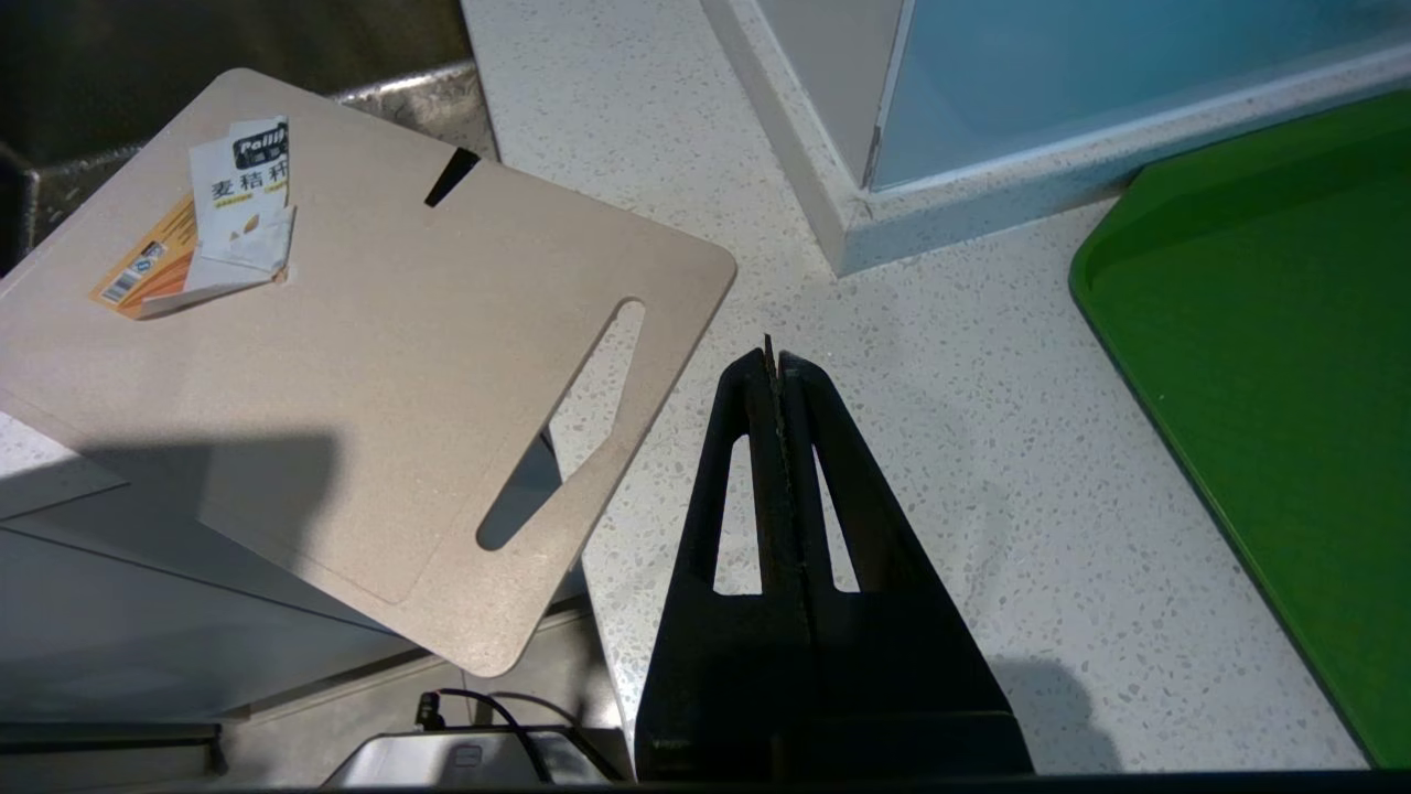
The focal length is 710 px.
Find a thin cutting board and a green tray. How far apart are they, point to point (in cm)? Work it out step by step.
Thin cutting board: at (325, 406), depth: about 36.0 cm
Green tray: at (1241, 277), depth: about 37.4 cm
Offset across the image: about 48.3 cm
Depth offset = 37.4 - 36.0 = 1.4 cm
Total distance = sqrt(offset across the image^2 + depth offset^2) = sqrt(48.3^2 + 1.4^2) = 48.3 cm
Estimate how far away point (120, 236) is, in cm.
41.0
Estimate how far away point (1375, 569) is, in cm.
30.2
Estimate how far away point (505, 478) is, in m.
0.340
